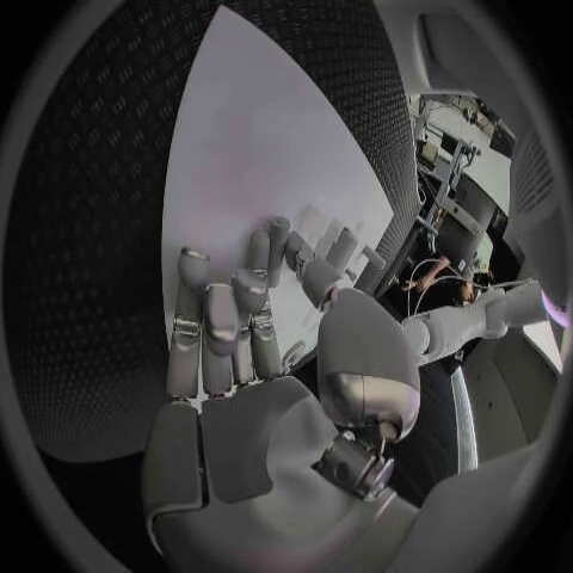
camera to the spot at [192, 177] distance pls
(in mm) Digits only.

70

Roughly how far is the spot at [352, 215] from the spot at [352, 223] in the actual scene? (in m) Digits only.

0.013

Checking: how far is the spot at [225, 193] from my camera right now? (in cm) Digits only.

8.7

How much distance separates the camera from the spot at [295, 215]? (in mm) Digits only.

129

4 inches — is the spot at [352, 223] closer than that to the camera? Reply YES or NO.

NO

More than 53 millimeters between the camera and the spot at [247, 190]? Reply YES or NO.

YES

